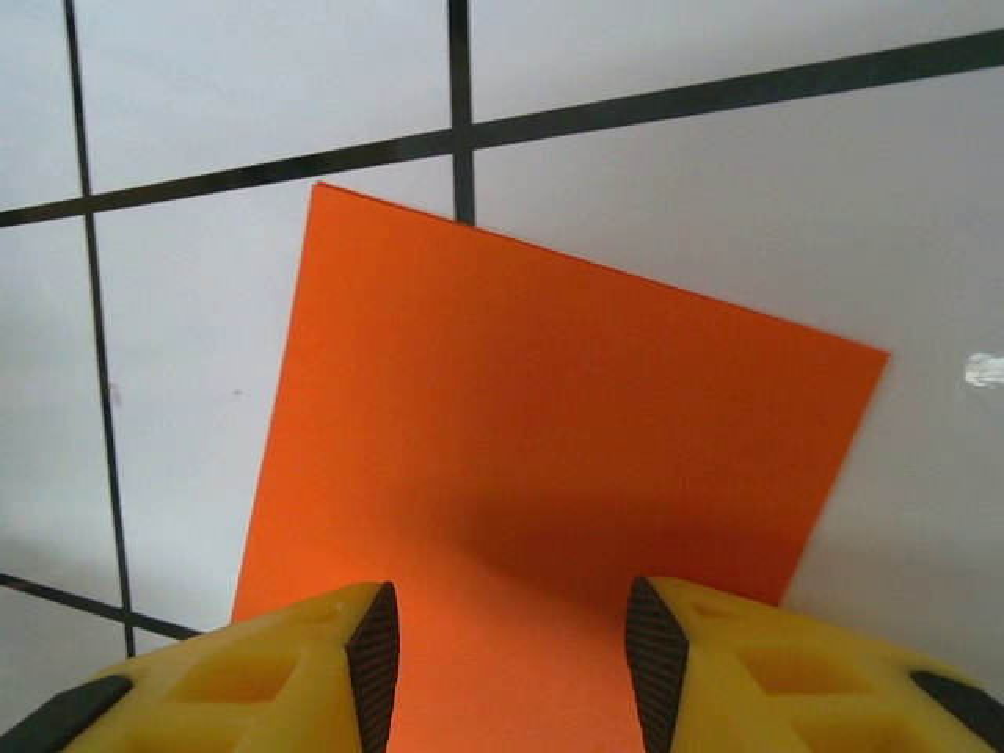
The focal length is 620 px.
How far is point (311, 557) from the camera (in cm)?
12.3
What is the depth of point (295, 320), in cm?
11.8
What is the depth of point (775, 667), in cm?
7.1
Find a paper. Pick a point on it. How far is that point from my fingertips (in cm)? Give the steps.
Where the fingertips would meet: pixel (515, 611), depth ≈ 9.3 cm
Paper: pixel (549, 441), depth ≈ 9.7 cm
Forward = object depth - fingertip depth = 9.7 - 9.3 = 0.4 cm
Right of the fingertips ≈ 0.6 cm
Down from the fingertips ≈ -2.5 cm
Straight-line distance = √(forward² + right² + down²) = √(0.4² + 0.6² + (-2.5)²) = 2.6 cm
